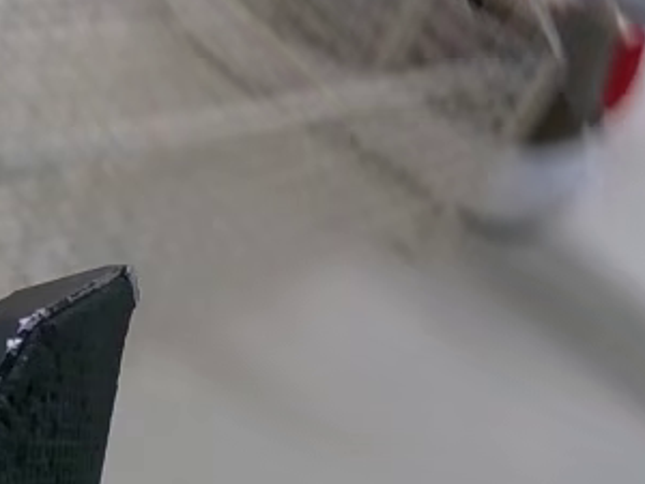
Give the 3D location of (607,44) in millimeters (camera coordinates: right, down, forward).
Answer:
(134, -93, 392)

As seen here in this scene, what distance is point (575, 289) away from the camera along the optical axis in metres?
0.402

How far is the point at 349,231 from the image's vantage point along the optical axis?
372mm

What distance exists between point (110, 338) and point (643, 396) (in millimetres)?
319

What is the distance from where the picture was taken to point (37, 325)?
0.075 meters

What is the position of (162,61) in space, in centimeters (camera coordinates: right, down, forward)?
(-7.6, -8.7, 40.8)

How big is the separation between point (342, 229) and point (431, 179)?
56mm

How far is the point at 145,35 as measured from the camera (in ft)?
1.377

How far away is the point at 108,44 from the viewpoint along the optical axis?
40.3cm

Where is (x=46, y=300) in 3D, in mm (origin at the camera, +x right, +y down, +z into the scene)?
(-26, 5, 83)

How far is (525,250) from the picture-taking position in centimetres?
41.1

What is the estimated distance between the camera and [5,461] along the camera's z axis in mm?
67

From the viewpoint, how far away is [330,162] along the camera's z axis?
1.315ft

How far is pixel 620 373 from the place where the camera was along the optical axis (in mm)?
368
